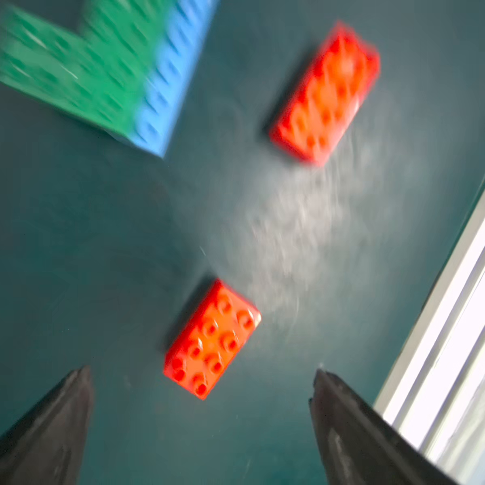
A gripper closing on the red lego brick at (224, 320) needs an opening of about 3.5 cm.
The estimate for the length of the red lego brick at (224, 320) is 6.3 cm.
